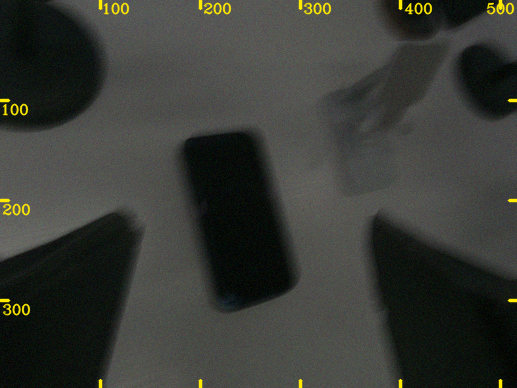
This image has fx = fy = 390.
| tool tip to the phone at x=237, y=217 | 7.5 inches |
